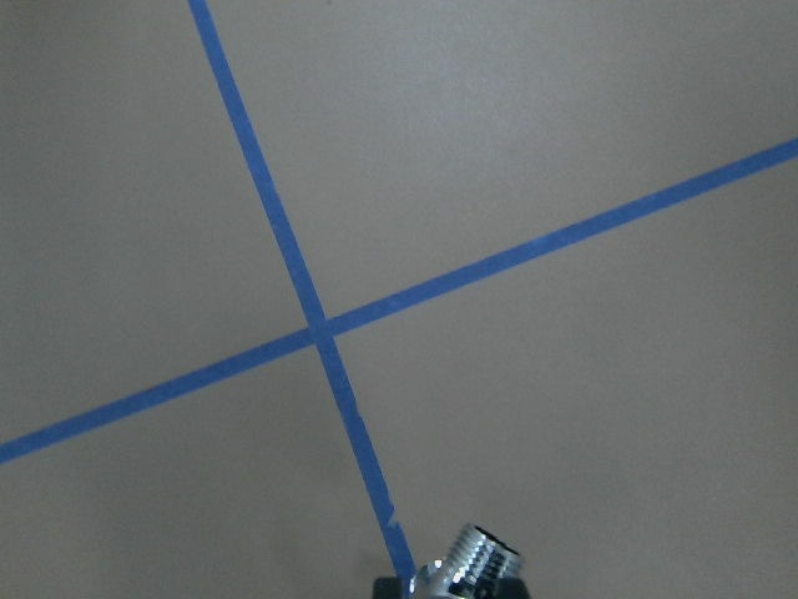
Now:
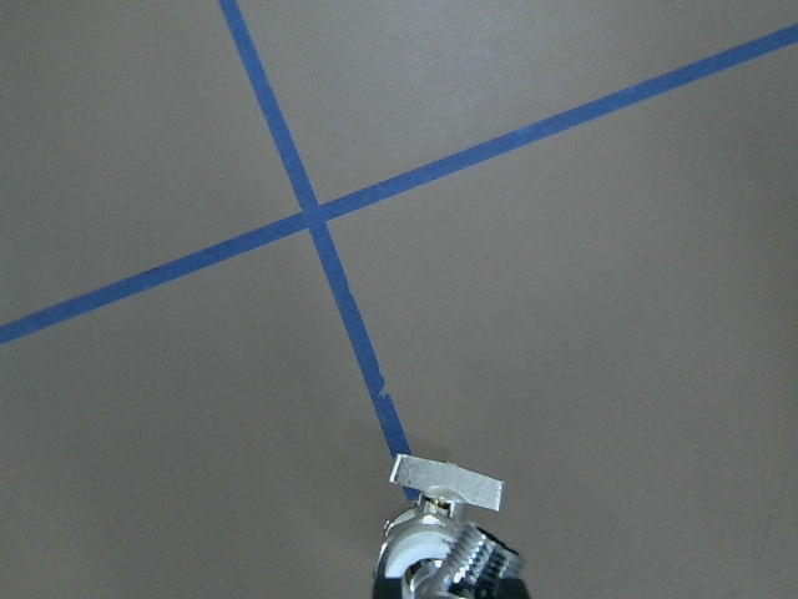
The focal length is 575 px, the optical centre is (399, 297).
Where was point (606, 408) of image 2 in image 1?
[628, 541]
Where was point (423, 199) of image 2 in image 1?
[435, 313]
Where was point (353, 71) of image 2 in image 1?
[362, 178]
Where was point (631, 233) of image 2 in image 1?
[652, 352]
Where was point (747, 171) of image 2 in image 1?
[773, 286]
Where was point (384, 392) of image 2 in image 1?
[394, 521]
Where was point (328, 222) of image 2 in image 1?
[336, 338]
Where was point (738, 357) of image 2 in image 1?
[767, 487]
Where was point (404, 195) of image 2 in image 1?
[415, 309]
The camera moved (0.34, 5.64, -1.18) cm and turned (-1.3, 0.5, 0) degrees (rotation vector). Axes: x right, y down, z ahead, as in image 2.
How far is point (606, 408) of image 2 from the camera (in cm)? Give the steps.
In image 1: (628, 541)
Lens distortion: small
With the camera's turn undone = (628, 541) rotated by (1.3, -0.5, 0) degrees = (620, 525)
Shift in y = 525 - 408 = 117 px
Pixels from centre = 525 - 297 = 228 px
Depth = (focal length * move down - pixels from centre * move ahead) / shift = (575 * 5.64 - 228 * (-1.18)) / 117 = (3243 - (-269.04)) / 117 = 3512.04 / 117 = 30.0 cm
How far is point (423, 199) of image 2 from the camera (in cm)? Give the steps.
In image 1: (435, 313)
Lens distortion: small
With the camera's turn undone = (435, 313) rotated by (1.3, -0.5, 0) degrees = (430, 300)
Shift in y = 300 - 199 = 101 px
Pixels from centre = 300 - 297 = 3 px
Depth = (focal length * move down - pixels from centre * move ahead) / shift = (575 * 5.64 - 3 * (-1.18)) / 101 = (3243 - (-3.54)) / 101 = 3246.54 / 101 = 32.1 cm
